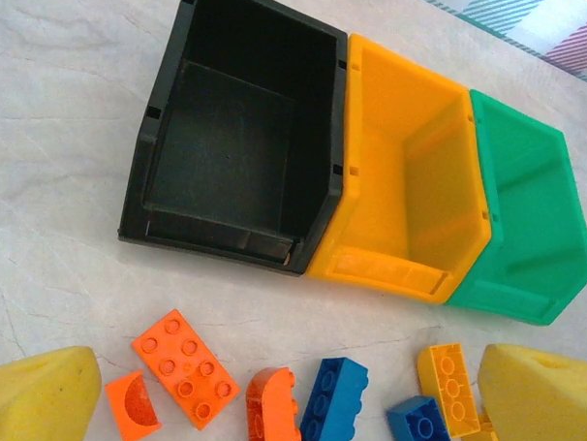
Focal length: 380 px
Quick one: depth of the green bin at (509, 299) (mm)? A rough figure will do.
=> ~315 millimetres
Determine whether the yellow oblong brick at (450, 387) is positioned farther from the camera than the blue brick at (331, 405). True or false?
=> true
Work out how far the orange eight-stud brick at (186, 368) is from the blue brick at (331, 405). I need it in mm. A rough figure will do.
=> ~92 millimetres
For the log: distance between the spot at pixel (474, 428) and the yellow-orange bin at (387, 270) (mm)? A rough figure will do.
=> ~135 millimetres
